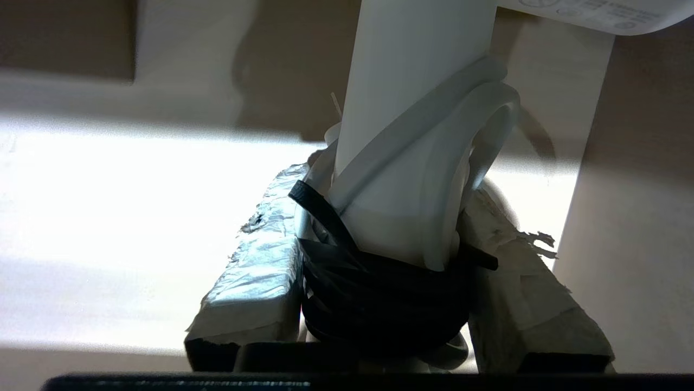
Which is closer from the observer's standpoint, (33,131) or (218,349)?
(218,349)

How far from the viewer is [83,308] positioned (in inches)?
7.85

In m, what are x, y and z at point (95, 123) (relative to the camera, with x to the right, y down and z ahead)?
(-0.126, -0.036, 0.173)

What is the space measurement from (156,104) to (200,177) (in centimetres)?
4.1

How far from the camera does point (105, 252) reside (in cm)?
19.1

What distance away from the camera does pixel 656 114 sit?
162 millimetres

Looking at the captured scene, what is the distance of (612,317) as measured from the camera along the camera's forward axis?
0.586 feet

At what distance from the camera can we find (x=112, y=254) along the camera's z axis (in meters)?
0.191

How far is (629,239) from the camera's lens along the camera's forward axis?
0.562 feet

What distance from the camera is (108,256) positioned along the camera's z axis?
0.191 meters

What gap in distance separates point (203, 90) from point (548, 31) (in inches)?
7.09

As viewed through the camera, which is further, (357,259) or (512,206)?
(512,206)

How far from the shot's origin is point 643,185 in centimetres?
16.6

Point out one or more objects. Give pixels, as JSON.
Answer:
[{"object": "smooth white hair dryer", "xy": [412, 136]}]

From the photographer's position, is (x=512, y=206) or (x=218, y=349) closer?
(x=218, y=349)

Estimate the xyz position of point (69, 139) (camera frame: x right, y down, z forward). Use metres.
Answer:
(-0.140, -0.028, 0.174)

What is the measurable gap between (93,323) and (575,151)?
0.295 m

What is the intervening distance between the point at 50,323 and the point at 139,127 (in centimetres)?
13.1
